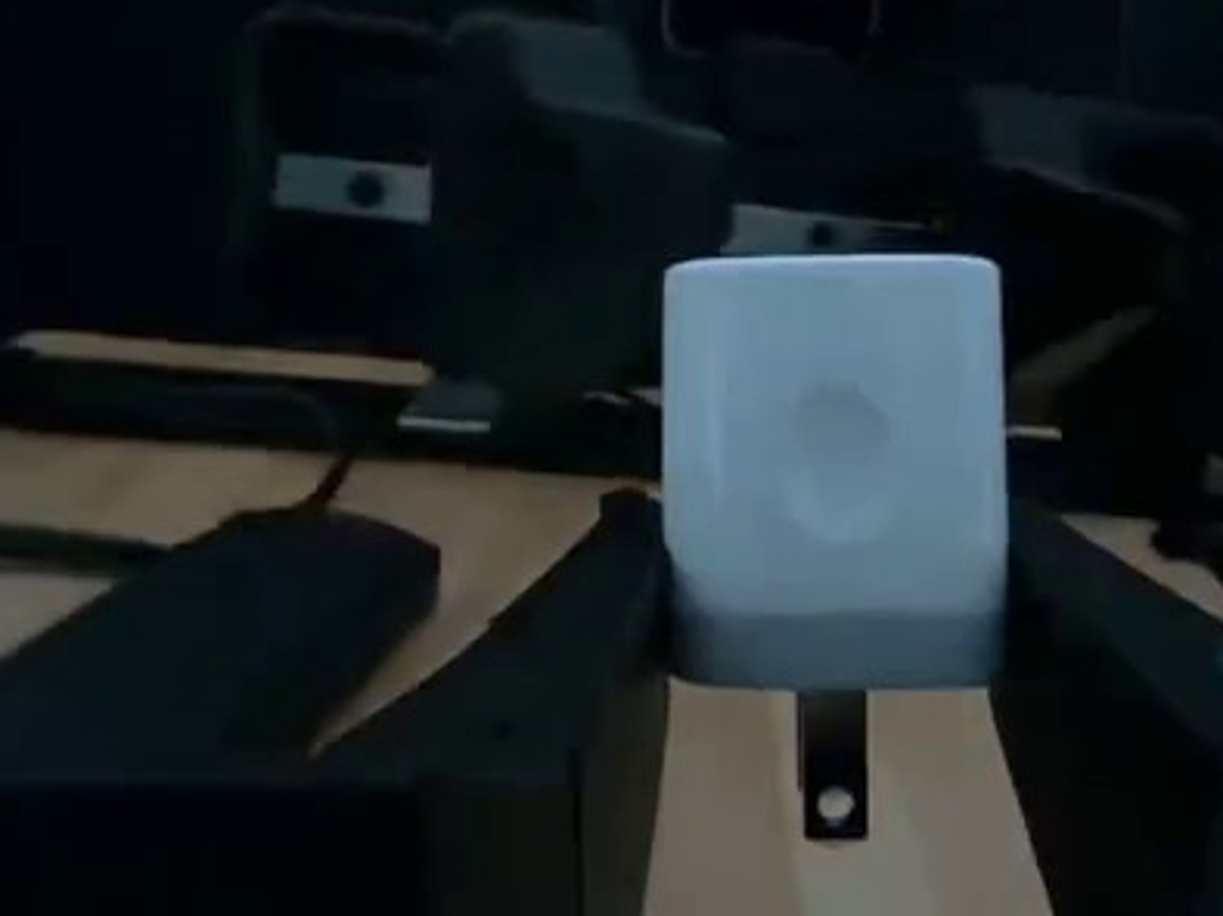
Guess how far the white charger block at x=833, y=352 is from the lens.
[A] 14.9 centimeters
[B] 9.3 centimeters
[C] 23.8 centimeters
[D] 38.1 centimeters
B
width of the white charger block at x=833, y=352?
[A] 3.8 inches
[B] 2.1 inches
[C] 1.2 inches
C
